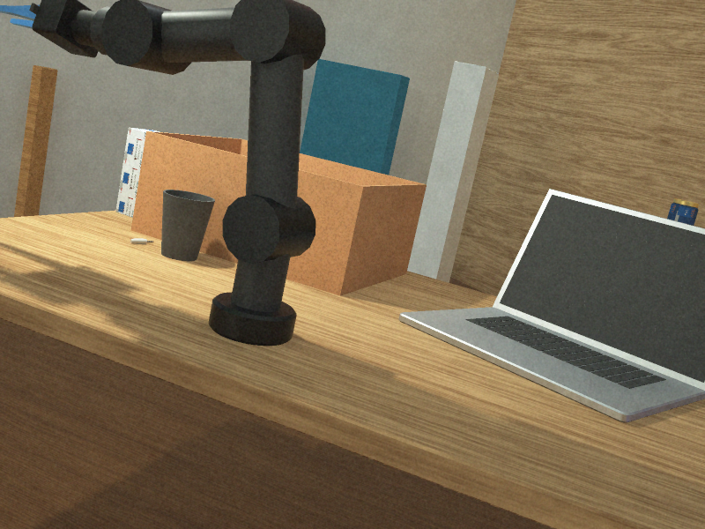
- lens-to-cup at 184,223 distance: 120 centimetres
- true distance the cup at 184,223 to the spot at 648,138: 347 centimetres
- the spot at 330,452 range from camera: 231 centimetres
